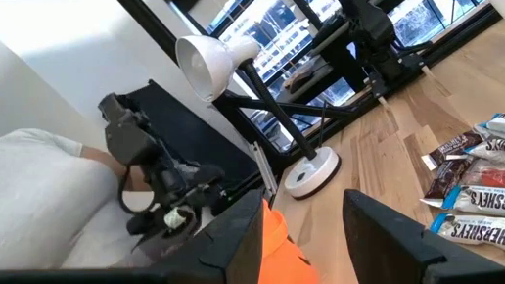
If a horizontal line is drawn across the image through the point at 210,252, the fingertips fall above it.
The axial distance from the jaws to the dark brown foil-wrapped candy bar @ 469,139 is 264 mm.
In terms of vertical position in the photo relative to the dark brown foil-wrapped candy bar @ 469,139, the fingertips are further down.
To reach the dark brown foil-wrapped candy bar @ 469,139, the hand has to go right.
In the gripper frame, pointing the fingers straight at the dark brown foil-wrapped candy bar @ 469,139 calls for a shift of 217 mm right and 66 mm down.
